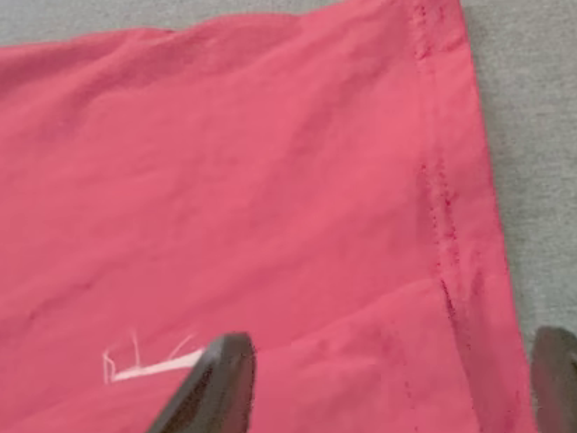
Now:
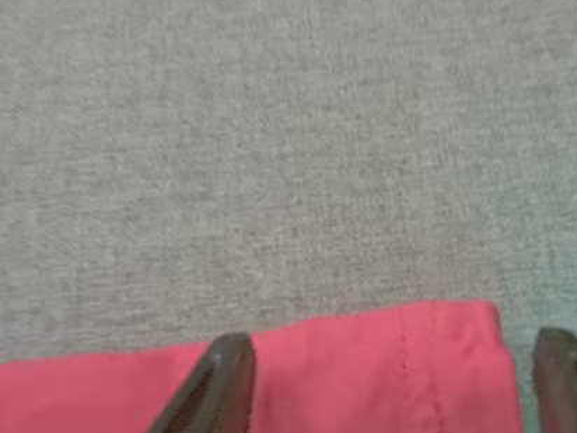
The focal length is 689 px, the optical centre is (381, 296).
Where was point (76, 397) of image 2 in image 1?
[252, 31]
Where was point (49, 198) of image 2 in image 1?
out of view
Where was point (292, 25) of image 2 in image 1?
out of view
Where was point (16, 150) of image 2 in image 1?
out of view
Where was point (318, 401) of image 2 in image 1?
[367, 16]
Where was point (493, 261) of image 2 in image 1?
out of view
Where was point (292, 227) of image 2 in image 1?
out of view
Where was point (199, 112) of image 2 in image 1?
out of view
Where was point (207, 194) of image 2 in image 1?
out of view
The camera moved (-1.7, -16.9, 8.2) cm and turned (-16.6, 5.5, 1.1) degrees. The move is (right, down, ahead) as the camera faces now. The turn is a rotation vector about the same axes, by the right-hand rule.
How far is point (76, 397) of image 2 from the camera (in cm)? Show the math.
Match in image 1: (252, 31)
Lens distortion: small
Without the rotation = (252, 31) rotated by (16.6, -5.5, -1.1) degrees = (143, -243)
Shift in y = -243 - 397 = -640 px
Pixels from centre = -243 - 296 = -539 px
Depth = (focal length * move down - pixels from centre * move ahead) / shift = (689 * (-16.9) - (-539) * 8.2) / (-640) = (-11644.1 - (-4419.8)) / (-640) = -7224.3 / (-640) = 11.3 cm
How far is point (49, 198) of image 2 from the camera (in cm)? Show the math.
Match in image 1: out of view, so can't triangulate
Estimated depth ~ 13.5 cm
